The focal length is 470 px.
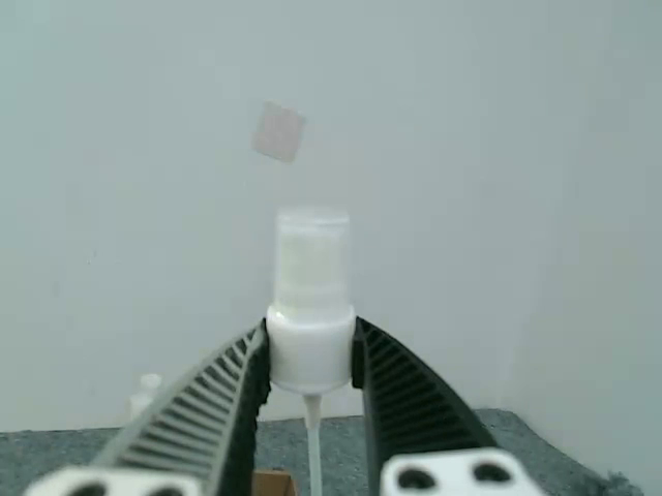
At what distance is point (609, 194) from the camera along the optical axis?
2.156ft

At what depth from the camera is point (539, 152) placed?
26.51 inches

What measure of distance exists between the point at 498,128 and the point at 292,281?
0.59m

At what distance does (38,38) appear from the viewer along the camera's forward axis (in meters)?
0.43

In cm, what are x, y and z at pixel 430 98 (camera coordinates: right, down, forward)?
(12.8, -19.1, 58.5)

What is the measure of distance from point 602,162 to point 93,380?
28.48 inches

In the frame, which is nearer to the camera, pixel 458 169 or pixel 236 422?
pixel 236 422

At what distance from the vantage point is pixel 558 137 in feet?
2.23

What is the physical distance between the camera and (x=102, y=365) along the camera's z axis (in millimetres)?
534

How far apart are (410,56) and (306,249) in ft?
1.68

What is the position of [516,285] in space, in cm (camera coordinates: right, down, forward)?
(29.6, 5.5, 73.6)

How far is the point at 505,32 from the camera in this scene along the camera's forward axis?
0.60 meters

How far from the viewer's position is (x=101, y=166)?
0.48 m

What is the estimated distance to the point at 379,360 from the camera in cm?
10.8

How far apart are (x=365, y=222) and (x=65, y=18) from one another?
386 millimetres

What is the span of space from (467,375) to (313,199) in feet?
1.30

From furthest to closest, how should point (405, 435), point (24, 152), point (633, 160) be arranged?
point (633, 160)
point (24, 152)
point (405, 435)

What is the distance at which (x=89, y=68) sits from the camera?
449mm

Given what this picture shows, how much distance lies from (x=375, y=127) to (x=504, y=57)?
201 mm

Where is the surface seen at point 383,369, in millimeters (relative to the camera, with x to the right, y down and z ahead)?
(12, 26, 104)

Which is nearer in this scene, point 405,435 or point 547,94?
point 405,435

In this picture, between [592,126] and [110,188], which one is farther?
[592,126]

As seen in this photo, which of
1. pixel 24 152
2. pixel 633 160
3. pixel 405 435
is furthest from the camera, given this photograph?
pixel 633 160
